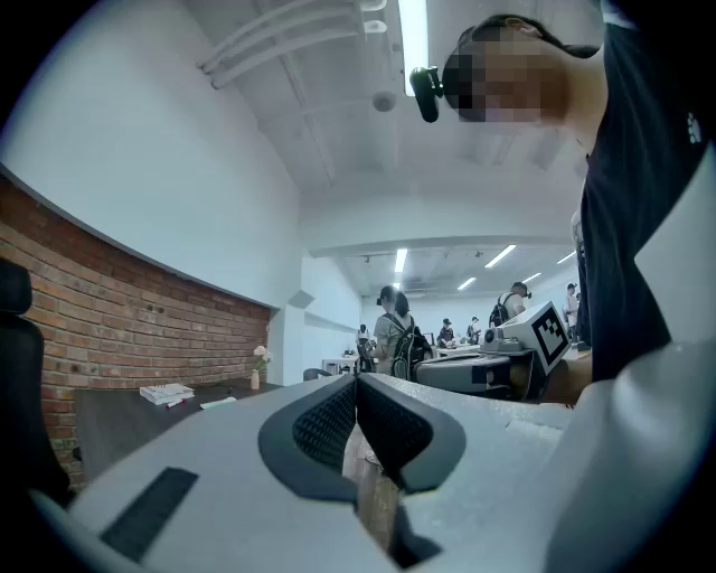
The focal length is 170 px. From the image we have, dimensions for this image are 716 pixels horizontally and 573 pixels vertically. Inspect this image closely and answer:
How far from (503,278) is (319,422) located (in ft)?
21.063

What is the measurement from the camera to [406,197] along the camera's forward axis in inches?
73.23

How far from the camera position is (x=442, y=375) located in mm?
156

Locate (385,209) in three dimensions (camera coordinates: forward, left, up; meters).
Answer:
(1.867, -0.341, 0.927)

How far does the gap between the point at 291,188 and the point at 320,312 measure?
185.6 cm

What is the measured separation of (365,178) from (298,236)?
47.07 inches

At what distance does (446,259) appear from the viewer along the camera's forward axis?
376.2cm

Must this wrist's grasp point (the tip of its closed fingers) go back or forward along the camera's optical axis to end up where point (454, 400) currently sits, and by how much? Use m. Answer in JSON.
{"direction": "back", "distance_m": 0.047}

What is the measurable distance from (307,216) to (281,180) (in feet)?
1.803

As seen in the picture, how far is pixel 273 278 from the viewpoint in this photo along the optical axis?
156.9 cm

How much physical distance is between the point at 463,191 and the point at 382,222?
1.153 meters

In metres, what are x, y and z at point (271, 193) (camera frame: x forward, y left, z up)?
(1.523, 0.891, 1.001)

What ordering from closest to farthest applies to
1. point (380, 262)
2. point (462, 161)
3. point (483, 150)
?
point (483, 150) → point (462, 161) → point (380, 262)

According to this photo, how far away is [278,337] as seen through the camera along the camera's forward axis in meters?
1.593

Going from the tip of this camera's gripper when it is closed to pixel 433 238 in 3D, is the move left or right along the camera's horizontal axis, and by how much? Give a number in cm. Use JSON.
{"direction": "right", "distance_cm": 82.8}

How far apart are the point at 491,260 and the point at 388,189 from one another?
11.360 ft

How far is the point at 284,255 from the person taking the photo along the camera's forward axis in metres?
1.774

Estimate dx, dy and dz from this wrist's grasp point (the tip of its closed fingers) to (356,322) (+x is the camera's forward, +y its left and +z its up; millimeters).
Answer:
(4893, 12, -984)

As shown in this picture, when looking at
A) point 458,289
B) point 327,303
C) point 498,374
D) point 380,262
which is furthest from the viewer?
point 458,289

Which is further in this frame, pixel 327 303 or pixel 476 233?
pixel 327 303

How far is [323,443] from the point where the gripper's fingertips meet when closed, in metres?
0.056

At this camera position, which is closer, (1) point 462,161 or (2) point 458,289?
(1) point 462,161

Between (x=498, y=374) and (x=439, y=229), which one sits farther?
(x=439, y=229)

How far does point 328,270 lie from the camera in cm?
319.0

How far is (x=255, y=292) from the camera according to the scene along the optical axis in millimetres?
1313

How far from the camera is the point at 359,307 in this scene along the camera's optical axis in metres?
5.596

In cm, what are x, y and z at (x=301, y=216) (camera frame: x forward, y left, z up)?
(209.0, 73.0, 95.8)
